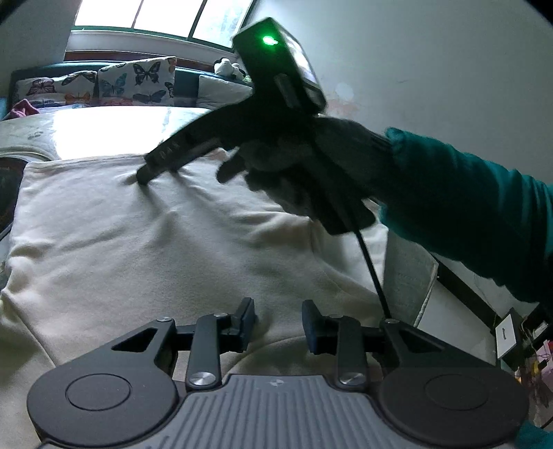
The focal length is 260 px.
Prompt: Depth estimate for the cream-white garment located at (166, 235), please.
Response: 7.7in

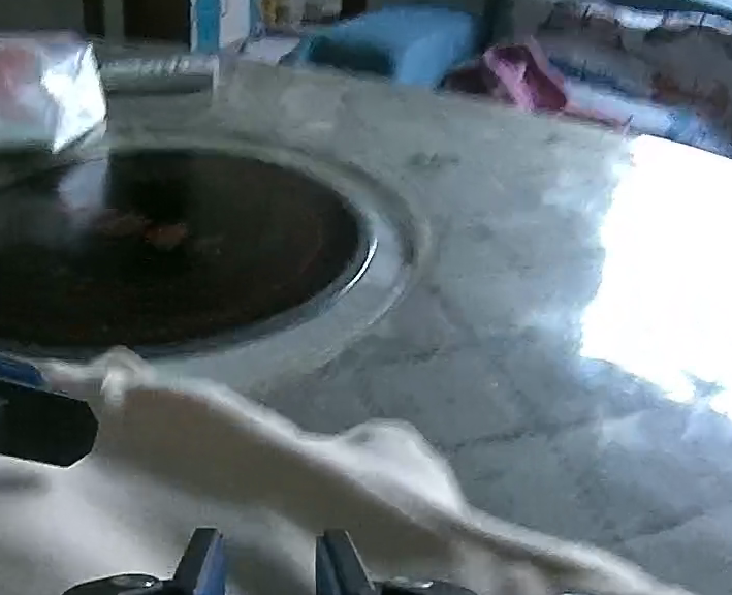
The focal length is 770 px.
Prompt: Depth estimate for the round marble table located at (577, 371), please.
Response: 11.9in

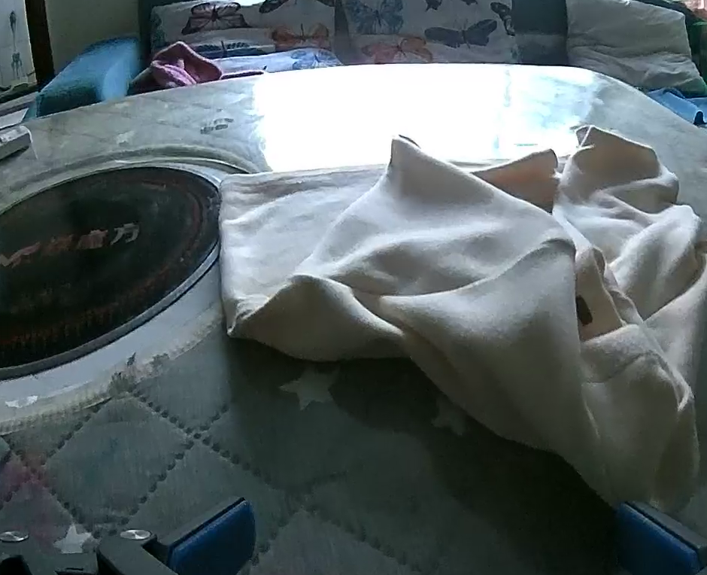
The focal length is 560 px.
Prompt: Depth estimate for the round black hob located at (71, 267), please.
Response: 12.6in

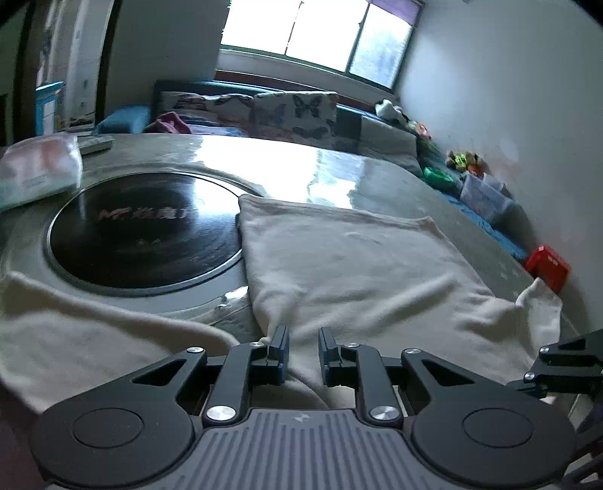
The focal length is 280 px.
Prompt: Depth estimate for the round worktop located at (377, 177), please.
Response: 22.0in

